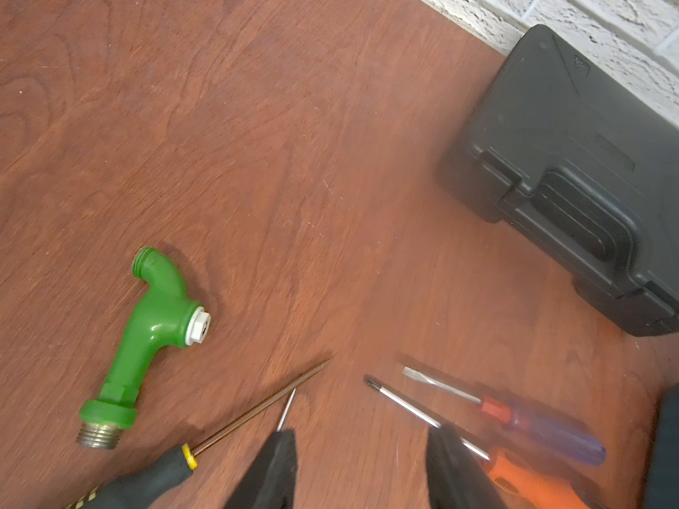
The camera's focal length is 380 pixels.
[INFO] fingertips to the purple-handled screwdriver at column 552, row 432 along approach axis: 128 mm
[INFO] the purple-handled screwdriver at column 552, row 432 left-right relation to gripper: right
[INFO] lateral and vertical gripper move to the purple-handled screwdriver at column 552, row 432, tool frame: right: 143 mm and down: 178 mm
